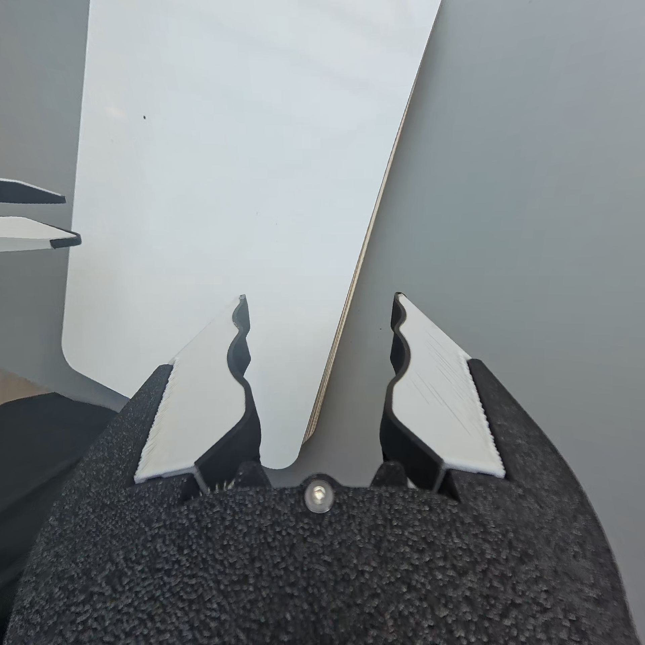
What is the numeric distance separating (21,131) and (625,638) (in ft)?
1.48

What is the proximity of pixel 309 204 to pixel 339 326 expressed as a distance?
7.8 centimetres

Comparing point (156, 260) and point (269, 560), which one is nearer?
point (269, 560)

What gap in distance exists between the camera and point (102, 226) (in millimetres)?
215

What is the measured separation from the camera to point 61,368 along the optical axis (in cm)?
28.4

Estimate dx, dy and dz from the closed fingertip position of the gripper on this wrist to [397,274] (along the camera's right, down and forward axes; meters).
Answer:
(0.049, -0.017, 0.024)

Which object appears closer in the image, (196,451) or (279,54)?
(196,451)

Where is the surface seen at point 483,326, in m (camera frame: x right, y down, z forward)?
(0.099, 0.002, 0.166)

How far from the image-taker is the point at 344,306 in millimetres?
171

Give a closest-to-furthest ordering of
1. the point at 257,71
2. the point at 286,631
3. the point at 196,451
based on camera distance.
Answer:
the point at 286,631, the point at 196,451, the point at 257,71

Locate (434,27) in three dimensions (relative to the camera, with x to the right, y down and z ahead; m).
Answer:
(0.063, -0.166, 0.152)

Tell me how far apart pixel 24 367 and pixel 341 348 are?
362mm

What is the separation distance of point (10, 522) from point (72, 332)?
14.7cm

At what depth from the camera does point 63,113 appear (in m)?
0.24

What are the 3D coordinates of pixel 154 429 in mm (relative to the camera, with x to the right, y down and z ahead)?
(-42, 27, 68)

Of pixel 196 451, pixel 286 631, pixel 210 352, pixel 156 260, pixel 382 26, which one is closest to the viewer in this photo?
pixel 286 631

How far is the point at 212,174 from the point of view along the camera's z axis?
182mm

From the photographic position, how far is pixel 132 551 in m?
0.04

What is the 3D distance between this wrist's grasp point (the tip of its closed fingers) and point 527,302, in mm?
120

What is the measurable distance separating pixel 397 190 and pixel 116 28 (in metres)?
0.23

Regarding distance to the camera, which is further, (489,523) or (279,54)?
(279,54)

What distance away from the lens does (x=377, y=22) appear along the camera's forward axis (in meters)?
0.14

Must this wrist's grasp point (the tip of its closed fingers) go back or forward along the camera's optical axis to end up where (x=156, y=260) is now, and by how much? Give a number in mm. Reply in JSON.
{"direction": "forward", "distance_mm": 53}

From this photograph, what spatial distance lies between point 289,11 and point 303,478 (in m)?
0.31

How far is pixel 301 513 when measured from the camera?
0.05 metres

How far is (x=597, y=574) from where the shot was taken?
0.149 feet

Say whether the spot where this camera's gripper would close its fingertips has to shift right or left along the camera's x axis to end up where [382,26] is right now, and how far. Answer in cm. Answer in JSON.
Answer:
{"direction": "right", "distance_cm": 3.1}
